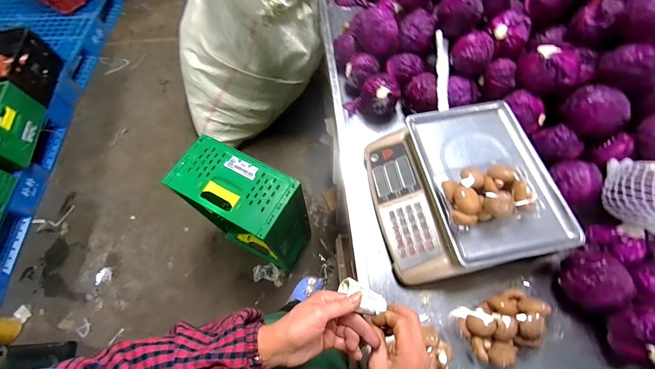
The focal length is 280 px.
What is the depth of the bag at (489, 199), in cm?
53.7
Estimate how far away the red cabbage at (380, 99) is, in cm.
79.1
